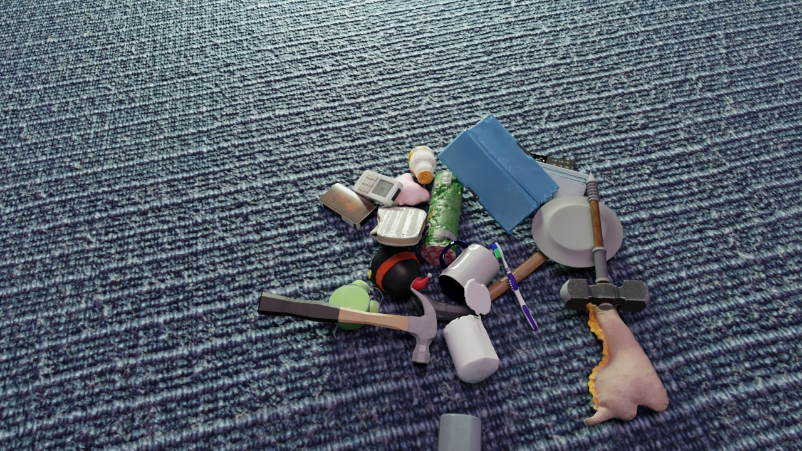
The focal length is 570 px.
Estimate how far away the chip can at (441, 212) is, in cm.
123.2
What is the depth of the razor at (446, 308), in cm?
110.2
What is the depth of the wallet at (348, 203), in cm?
129.8
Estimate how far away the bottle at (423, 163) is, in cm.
132.3
